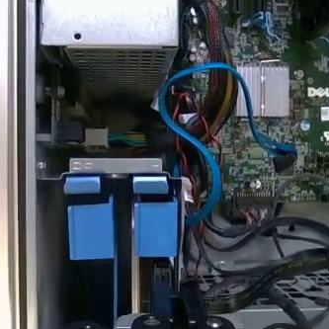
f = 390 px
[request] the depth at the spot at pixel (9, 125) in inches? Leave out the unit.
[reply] 12.9
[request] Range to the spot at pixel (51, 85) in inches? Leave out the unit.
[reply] 7.8
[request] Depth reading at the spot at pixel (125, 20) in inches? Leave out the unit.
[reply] 7.0
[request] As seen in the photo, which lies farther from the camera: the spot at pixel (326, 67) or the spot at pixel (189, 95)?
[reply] spot at pixel (326, 67)
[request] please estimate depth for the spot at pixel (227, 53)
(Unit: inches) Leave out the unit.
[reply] 10.3
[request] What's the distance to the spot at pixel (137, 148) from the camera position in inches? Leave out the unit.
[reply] 10.5
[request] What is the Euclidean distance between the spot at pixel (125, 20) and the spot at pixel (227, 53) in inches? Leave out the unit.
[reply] 4.0
